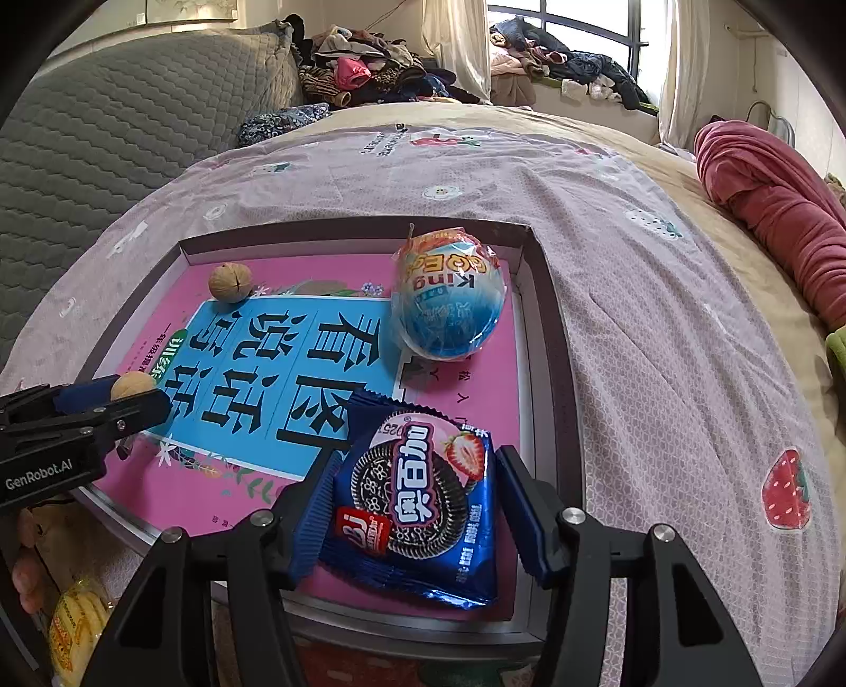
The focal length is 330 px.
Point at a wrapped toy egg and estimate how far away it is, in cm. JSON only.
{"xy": [450, 296], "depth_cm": 12.9}
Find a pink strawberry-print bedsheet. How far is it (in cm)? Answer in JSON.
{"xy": [661, 317], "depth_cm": 17.9}
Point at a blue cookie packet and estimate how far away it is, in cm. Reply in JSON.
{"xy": [418, 502], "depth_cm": 9.3}
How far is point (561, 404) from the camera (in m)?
0.124
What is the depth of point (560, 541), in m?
0.067
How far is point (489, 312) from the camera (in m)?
0.136
